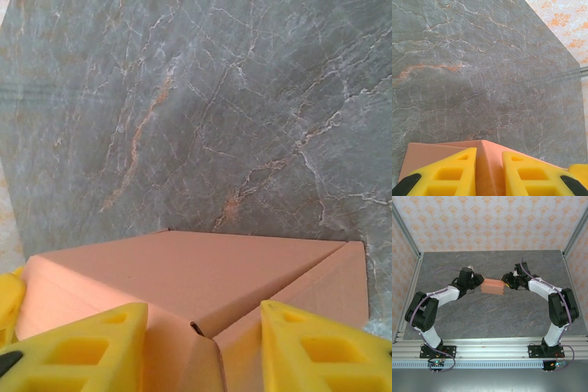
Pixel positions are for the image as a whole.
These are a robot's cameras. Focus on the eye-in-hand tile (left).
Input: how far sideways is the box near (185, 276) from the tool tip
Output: Left by 8 mm
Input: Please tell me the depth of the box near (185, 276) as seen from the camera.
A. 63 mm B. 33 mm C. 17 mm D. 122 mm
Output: D
